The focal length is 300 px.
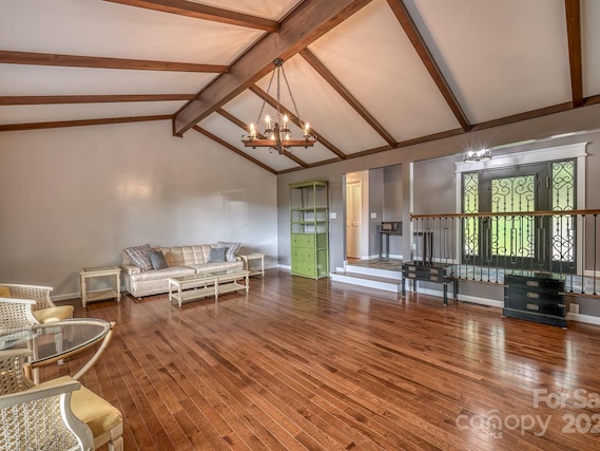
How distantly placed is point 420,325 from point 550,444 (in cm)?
198

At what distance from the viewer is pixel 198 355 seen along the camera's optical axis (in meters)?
3.13

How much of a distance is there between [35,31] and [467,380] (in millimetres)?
4885

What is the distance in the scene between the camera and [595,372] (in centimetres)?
261

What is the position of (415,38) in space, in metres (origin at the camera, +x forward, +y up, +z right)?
(3.19, 2.03, 1.26)

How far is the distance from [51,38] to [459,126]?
16.8 ft

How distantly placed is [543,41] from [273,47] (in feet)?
9.46

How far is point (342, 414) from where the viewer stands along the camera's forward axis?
2137 mm

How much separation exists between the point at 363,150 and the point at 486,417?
16.3 ft

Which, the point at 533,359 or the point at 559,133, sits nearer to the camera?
the point at 533,359

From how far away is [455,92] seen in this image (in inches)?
157

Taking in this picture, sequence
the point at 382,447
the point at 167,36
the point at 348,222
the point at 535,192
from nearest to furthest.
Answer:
the point at 382,447, the point at 167,36, the point at 535,192, the point at 348,222

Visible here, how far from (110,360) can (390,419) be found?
272cm

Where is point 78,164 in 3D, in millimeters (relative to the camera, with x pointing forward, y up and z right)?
(5484, 1119, -4045)

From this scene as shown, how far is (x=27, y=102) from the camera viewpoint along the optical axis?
401 cm

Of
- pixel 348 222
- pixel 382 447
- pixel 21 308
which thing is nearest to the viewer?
pixel 382 447

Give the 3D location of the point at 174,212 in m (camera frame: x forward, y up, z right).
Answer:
(6.69, 0.28, -2.81)

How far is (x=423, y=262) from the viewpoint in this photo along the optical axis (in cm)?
516

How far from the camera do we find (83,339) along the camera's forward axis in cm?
223

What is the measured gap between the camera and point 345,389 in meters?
2.44

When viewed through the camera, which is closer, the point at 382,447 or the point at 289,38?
the point at 382,447

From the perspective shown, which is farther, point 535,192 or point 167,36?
point 535,192

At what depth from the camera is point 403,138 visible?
533cm
